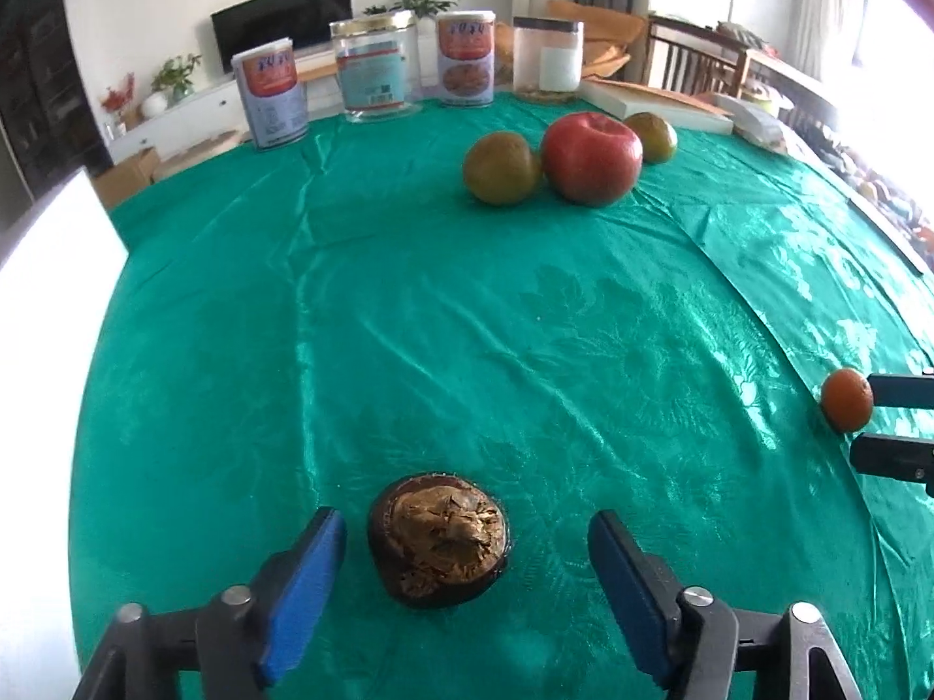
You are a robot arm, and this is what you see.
[request] width of the dark brown mangosteen? A rough figure will do.
[reply] 4 cm or so.
